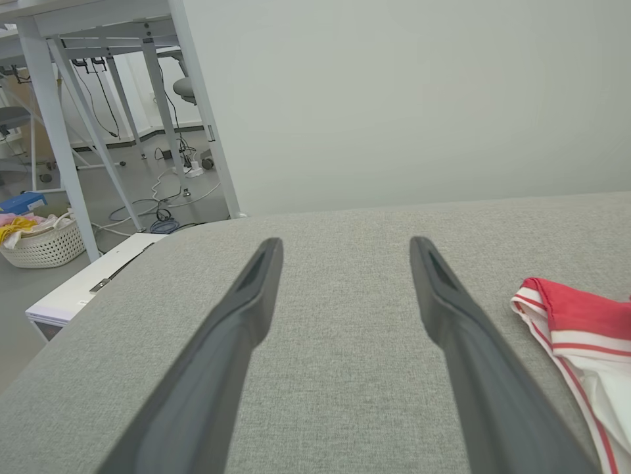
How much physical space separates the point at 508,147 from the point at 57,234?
1.487 m

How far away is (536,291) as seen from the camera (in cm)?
24.2

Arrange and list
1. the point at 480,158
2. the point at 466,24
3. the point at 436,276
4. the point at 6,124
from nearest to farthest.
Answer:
the point at 436,276
the point at 466,24
the point at 480,158
the point at 6,124

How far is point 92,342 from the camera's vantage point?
0.330 m

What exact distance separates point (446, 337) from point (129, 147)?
3.393m

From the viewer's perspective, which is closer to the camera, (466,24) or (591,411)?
(591,411)

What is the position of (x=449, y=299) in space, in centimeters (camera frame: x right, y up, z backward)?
(3.4, -1.6, -7.9)

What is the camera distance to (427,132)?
0.634 meters

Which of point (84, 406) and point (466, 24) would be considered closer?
point (84, 406)

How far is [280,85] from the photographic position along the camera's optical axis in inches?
24.78

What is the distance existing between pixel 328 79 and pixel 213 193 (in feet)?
4.151

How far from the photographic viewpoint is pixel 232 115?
68.2cm

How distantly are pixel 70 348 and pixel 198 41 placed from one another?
56.4 cm

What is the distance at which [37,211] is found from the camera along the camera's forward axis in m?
1.395

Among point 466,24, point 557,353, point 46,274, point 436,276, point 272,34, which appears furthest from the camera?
point 46,274

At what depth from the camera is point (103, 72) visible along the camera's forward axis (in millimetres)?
2313

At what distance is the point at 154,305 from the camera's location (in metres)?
0.359

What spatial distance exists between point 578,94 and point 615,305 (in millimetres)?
519

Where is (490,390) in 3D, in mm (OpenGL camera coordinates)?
(34, -30, -61)

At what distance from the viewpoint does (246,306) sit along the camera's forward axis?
7.8 cm

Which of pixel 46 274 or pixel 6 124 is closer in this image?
pixel 46 274

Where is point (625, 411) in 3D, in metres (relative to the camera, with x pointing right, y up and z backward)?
(0.180, -0.102, -0.170)

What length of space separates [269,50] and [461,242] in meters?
0.502
